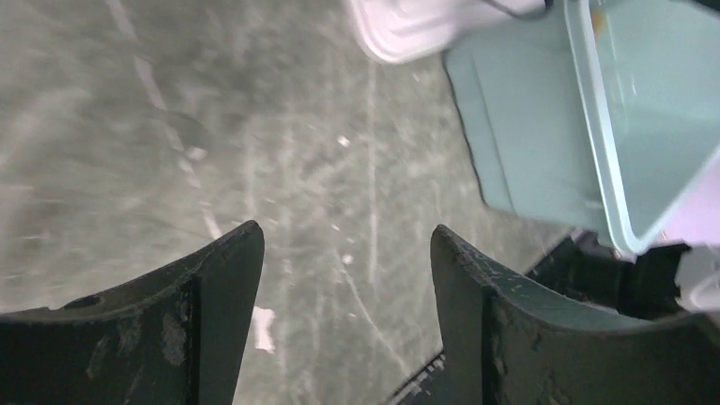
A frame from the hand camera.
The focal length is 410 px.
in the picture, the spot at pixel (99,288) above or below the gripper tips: Below.
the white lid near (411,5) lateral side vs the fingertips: Right.
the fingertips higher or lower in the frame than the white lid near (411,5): Lower.
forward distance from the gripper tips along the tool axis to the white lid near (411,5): 0.252 m.
